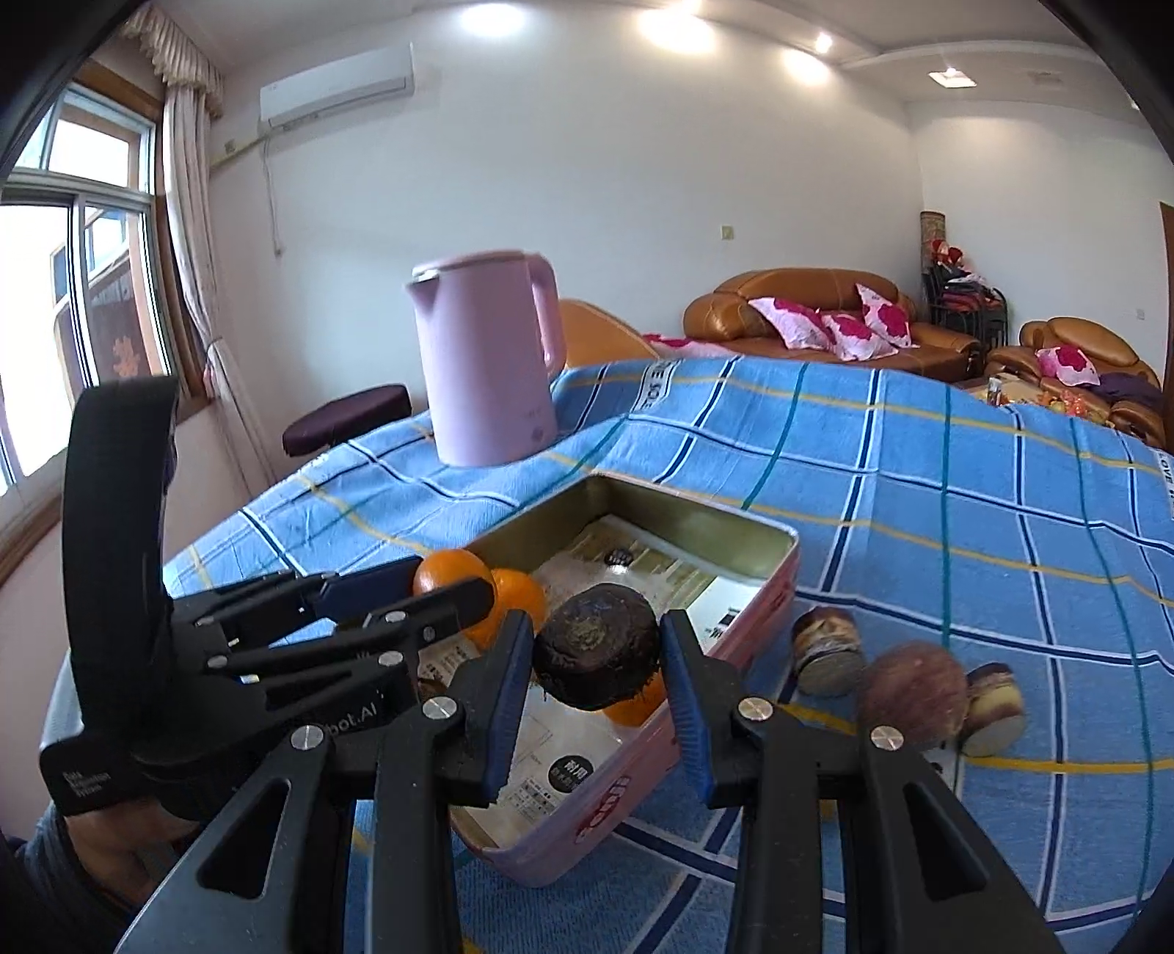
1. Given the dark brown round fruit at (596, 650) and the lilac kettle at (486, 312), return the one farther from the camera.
The lilac kettle
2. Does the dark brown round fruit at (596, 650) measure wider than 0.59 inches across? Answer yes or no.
Yes
